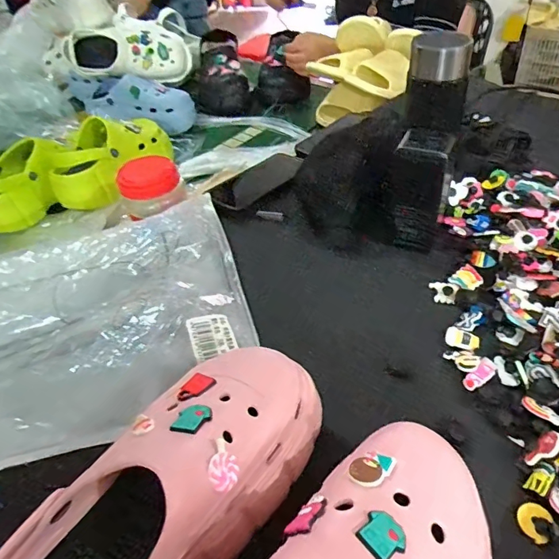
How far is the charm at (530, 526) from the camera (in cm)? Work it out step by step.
Opposite edges: (536, 503), (537, 544)
Physical size ≈ 2.9 cm
Size in pixels = √((537 - 536)² + (544 - 503)²) = 41 px
Focal length ≈ 450 px
Distance = focal length × physical size / size in pixels = 450 × 2.9 / 41 = 31.8 cm
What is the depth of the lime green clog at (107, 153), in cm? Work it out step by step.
Opposite edges: (56, 200), (157, 124)
Physical size ≈ 23.0 cm
Size in pixels = √((157 - 56)² + (200 - 124)²) = 126 px
Distance = focal length × physical size / size in pixels = 450 × 23.0 / 126 = 82.1 cm
